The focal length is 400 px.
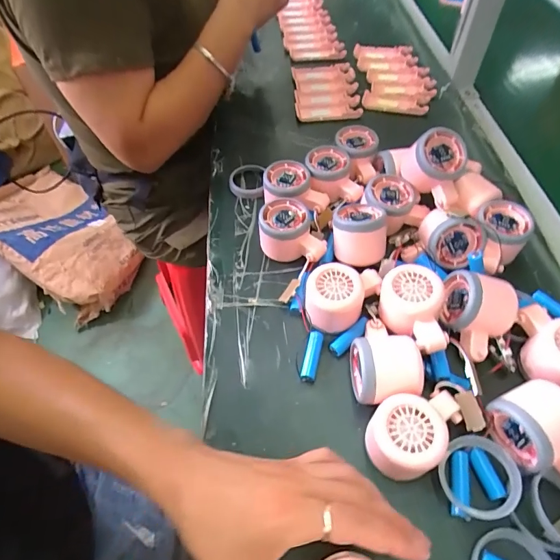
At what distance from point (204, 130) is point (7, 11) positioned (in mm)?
258

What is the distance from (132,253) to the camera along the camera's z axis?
4.111ft

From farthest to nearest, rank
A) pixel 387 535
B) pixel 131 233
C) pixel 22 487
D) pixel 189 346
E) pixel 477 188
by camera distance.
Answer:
pixel 189 346 > pixel 131 233 > pixel 477 188 > pixel 22 487 > pixel 387 535

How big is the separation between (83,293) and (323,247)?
3.110ft

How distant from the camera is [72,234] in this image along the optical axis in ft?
3.96

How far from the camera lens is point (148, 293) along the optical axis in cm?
129.8

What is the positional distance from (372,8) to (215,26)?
1.592 feet

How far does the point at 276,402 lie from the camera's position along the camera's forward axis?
1.257ft

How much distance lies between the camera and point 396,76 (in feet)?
2.18

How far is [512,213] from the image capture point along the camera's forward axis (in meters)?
0.43

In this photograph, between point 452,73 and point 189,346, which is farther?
point 189,346

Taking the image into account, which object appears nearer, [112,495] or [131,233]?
[112,495]

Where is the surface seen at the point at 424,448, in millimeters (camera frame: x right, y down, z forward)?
(111, 130, 304)

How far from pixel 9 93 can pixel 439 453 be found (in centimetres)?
199.5

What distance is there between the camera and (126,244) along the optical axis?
126.3 centimetres

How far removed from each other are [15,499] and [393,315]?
366 mm

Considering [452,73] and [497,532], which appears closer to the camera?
[497,532]

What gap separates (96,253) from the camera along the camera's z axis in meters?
1.23

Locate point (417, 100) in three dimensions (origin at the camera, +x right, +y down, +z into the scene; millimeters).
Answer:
(214, -278, 616)

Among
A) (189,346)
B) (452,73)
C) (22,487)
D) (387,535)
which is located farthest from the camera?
(189,346)

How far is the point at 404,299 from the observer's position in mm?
363

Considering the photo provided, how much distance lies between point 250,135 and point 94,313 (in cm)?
88.4

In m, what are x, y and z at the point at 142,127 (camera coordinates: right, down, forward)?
(-0.158, -0.174, 0.455)
